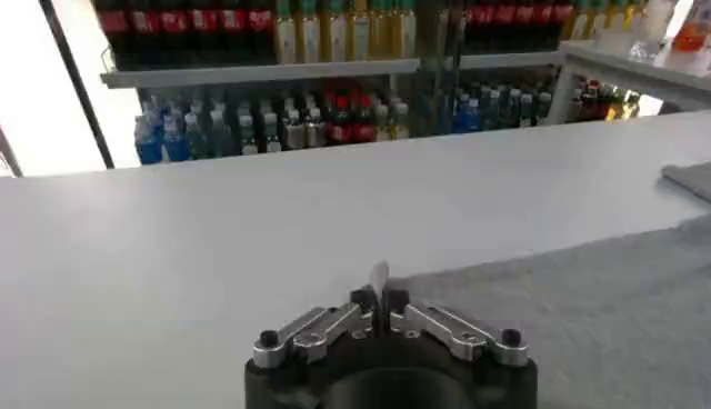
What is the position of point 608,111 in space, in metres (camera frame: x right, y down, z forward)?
(0.982, -0.361, 1.405)

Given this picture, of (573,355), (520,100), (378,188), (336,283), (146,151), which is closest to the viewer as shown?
(573,355)

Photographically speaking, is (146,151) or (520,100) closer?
(146,151)

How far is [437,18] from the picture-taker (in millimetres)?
1014

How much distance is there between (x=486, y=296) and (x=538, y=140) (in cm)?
28.3

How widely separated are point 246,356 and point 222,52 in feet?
3.262

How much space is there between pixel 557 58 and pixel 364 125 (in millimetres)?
695

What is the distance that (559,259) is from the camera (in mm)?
256

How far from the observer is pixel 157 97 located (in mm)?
1199

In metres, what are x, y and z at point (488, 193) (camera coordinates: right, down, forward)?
(0.122, -0.010, 0.334)

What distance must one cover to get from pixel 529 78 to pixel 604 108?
302 mm

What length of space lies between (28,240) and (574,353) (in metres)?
0.365

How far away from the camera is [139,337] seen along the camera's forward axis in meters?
0.200

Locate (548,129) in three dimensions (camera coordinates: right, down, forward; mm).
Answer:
(246, -96, 462)

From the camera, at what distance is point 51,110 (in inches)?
59.55

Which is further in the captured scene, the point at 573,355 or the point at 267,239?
the point at 267,239

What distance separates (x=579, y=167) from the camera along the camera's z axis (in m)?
0.379

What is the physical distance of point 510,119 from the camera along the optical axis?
1.333m

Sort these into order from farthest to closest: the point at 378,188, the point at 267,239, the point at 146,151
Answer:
the point at 146,151, the point at 378,188, the point at 267,239

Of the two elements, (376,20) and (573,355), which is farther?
(376,20)

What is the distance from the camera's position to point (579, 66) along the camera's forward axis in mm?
1030

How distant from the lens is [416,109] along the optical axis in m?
1.227

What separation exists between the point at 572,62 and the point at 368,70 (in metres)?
0.593
